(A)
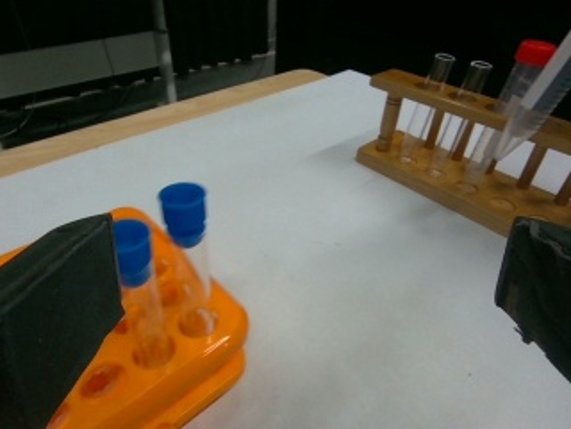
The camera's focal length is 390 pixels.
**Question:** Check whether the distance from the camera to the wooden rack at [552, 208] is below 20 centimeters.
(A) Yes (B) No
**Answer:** B

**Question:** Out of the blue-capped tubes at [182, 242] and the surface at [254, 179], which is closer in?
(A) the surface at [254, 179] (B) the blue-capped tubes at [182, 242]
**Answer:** B

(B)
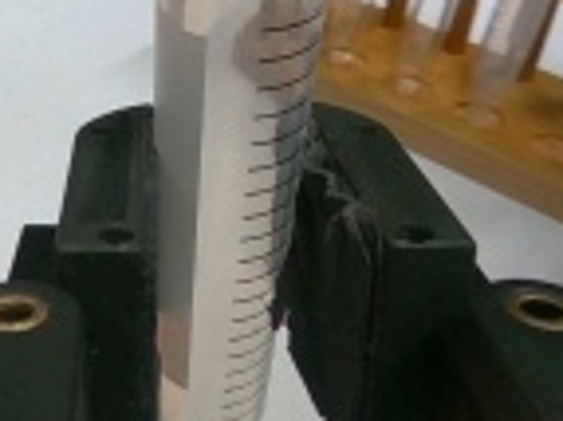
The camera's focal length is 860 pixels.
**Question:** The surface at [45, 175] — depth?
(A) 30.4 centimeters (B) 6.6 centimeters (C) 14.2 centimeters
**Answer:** A

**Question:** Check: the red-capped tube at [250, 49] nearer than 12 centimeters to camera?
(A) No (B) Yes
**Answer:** B

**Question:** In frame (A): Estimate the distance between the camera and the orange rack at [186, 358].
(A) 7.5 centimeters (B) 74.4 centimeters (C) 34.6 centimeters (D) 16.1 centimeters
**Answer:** D

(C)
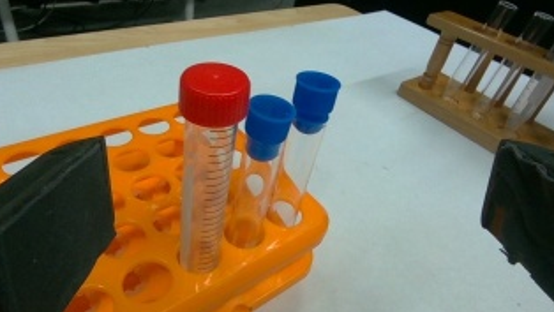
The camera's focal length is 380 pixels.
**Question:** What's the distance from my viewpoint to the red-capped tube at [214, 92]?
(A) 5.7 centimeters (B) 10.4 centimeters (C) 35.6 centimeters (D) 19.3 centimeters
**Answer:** B

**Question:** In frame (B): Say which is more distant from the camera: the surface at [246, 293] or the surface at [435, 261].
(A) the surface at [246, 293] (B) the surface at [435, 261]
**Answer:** A

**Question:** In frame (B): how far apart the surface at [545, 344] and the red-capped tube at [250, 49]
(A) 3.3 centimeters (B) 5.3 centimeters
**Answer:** A

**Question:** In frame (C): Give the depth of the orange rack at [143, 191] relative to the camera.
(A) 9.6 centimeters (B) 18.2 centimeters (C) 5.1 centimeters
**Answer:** B

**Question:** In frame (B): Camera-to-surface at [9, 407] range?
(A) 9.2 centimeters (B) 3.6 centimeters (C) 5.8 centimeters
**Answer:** C

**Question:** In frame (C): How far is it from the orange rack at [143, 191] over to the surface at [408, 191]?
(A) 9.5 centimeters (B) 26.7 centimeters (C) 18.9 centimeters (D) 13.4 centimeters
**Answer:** C

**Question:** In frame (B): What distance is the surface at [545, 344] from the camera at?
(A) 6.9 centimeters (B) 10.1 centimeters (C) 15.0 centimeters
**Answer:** A

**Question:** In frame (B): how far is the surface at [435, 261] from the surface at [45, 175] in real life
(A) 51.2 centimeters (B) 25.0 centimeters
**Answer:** B

